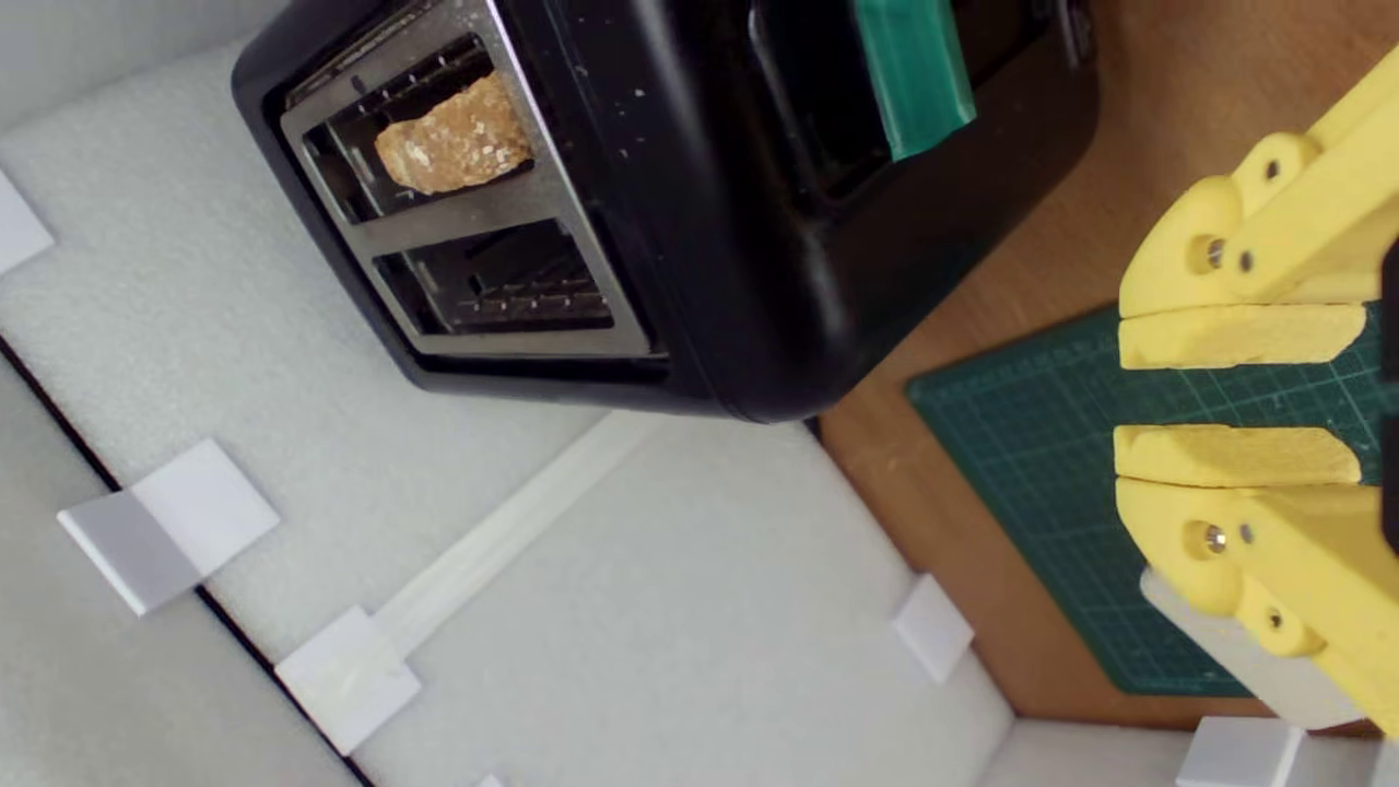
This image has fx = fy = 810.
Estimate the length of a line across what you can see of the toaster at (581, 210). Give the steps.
Physical size ≈ 41.8 cm
Opposite edges: (295, 210), (1029, 210)
Apparent size = 1029 − 295 = 734 px
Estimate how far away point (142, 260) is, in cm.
55.2
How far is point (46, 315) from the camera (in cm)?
51.9
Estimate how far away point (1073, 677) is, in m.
0.73
